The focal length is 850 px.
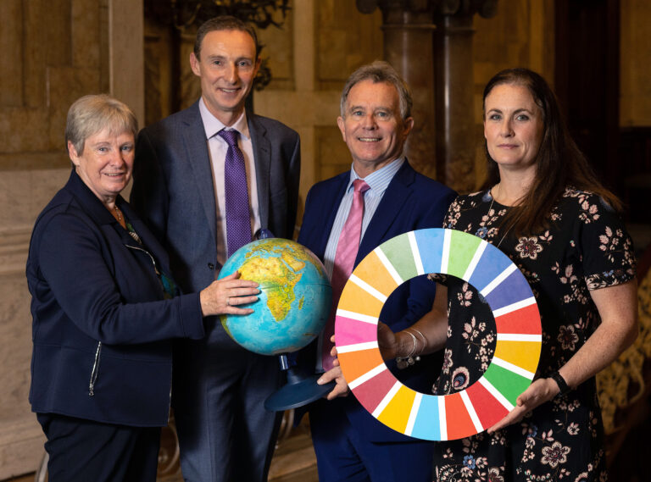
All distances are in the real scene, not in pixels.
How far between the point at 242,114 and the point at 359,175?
57cm

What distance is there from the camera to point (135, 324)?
2.51m

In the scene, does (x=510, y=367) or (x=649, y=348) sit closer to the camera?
(x=510, y=367)

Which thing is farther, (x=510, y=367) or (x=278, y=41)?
(x=278, y=41)

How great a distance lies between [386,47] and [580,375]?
4.97 meters

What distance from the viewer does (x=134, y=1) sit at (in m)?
4.98

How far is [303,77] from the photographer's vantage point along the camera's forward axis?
27.6ft

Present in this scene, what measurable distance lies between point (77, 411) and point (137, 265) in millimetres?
476

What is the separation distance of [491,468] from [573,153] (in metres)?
0.89

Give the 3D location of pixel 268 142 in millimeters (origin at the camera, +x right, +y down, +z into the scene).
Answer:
(-218, -374, 3234)

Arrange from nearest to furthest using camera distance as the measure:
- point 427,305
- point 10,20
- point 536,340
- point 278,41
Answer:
point 536,340, point 427,305, point 10,20, point 278,41

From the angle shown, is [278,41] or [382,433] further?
[278,41]

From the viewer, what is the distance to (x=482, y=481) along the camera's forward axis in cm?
233

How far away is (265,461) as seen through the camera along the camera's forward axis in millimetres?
3201

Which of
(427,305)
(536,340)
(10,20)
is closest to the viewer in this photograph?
(536,340)

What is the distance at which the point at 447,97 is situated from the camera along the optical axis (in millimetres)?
7391

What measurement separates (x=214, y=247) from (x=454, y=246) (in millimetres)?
1018

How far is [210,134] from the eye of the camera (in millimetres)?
3117

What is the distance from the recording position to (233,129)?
3.14m

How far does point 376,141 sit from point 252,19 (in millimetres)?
3372

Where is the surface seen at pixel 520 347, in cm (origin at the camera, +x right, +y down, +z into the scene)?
(51, 28, 221)

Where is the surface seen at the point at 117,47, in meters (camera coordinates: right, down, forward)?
(-1.21, -1.13, 4.93)

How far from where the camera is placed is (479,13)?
745 centimetres
